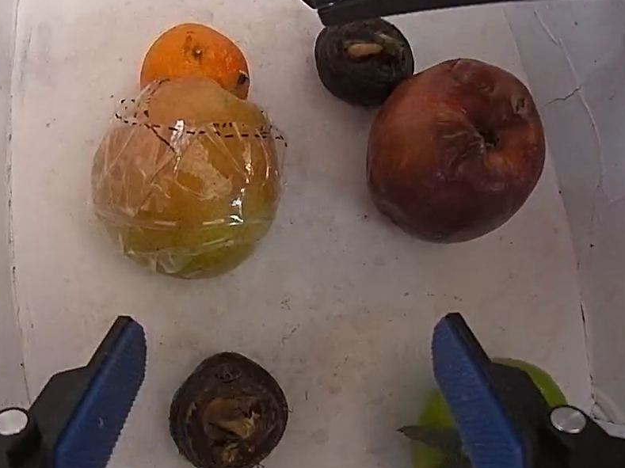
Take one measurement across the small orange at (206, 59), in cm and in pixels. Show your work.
True size ≈ 3.5 cm
Edges: (145, 53), (247, 63)
Size in pixels = sqrt((247 - 145)^2 + (63 - 53)^2) = 102 px
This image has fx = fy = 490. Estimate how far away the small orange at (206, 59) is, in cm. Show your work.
Depth = focal length * true size / size in pixels = 490 * 3.5 / 102 = 16.8 cm
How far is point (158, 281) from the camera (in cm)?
16.6
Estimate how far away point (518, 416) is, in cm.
7.3
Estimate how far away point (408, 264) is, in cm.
18.7
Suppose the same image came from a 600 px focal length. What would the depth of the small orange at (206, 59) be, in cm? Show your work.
Depth = focal length * true size / size in pixels = 600 * 3.5 / 102 = 20.6 cm
